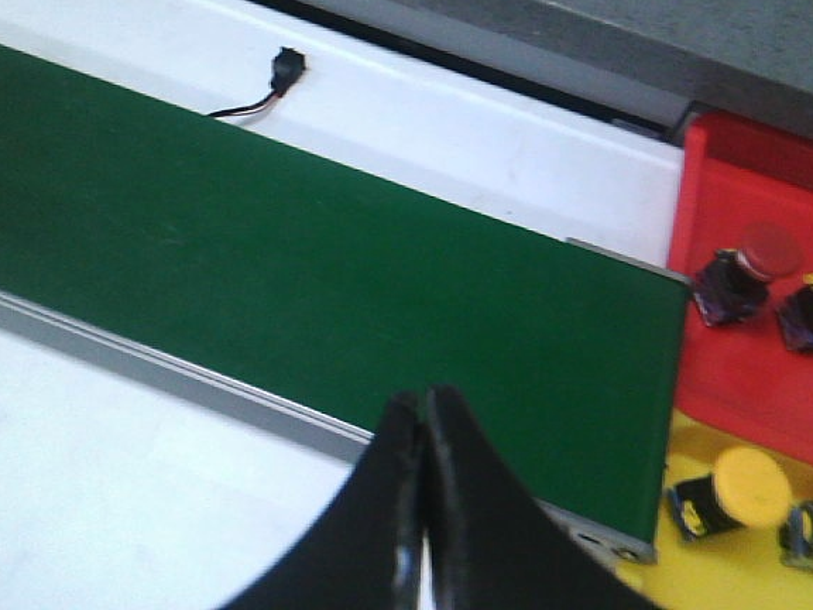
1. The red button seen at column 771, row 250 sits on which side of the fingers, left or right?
right
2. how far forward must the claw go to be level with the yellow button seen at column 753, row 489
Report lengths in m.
0.183 m
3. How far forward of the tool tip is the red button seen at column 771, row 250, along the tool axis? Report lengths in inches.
11.5 in
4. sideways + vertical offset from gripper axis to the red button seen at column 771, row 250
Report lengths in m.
right 0.203 m / down 0.072 m
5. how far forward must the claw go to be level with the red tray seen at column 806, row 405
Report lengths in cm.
28.7 cm
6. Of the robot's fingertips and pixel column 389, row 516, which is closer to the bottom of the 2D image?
pixel column 389, row 516
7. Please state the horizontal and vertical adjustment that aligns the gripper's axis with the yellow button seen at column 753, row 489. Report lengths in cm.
right 15.7 cm / down 15.5 cm
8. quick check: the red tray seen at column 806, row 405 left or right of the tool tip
right
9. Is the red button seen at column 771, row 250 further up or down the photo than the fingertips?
up
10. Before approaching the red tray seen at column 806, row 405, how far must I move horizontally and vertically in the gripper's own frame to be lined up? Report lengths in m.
right 0.239 m / down 0.175 m
